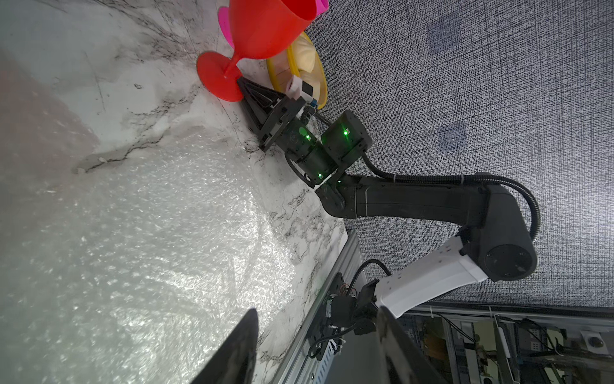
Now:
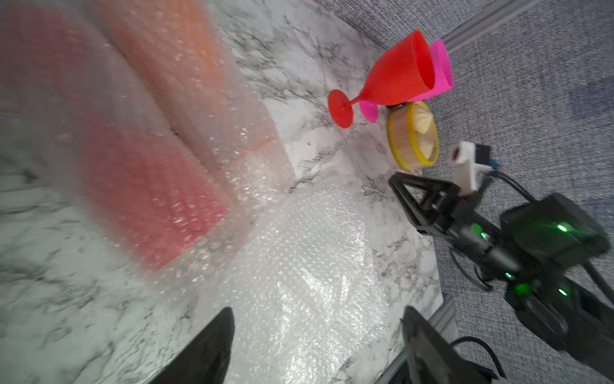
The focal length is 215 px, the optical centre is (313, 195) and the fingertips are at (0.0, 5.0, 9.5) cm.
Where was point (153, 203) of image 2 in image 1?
out of view
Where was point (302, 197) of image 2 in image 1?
[137, 173]
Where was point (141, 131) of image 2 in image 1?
out of view
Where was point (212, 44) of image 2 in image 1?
out of view
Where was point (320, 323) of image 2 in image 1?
[210, 323]
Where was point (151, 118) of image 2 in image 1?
out of view
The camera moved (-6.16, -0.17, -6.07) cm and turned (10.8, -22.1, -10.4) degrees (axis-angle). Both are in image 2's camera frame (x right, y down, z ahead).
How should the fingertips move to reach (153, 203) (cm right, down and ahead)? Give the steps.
Match in image 1: out of view, so can't triangulate
Depth by eye ≈ 15.4 cm
Right of the camera = (x - centre x) × depth / focal length = (153 - 313) × 15.4 / 215 = -11.5 cm
Down from the camera = (y - centre y) × depth / focal length = (203 - 195) × 15.4 / 215 = 0.6 cm
Offset = (right, down, depth) - fingertips = (-11.5, 0.6, 15.4) - (0.0, 5.0, 9.5) = (-11.5, -4.4, 5.9) cm
Would closing now pinch that exact spot? no
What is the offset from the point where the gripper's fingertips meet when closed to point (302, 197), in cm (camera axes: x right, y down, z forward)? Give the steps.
Match in image 1: (137, 173)
Lens distortion: small
Without the rotation = (137, 173) rotated by (-10.8, 22.1, 10.4) degrees = (249, 196)
Shift in x = 249 - 302 = -53 px
Pixels from centre = 249 - 313 = -64 px
Depth = (focal length × move right - pixels from centre × move ahead) / shift = (215 × (-6.16) - (-64) × (-6.07)) / (-53) = (-1324.4 - 388.48) / (-53) = -1712.88 / (-53) = 32.3 cm
Right of the camera = (x - centre x) × depth / focal length = (302 - 313) × 32.3 / 215 = -1.7 cm
Down from the camera = (y - centre y) × depth / focal length = (197 - 195) × 32.3 / 215 = 0.3 cm
Offset = (right, down, depth) - fingertips = (-1.7, 0.3, 32.3) - (0.0, 5.0, 9.5) = (-1.7, -4.7, 22.8) cm
Would closing now pinch that exact spot? no
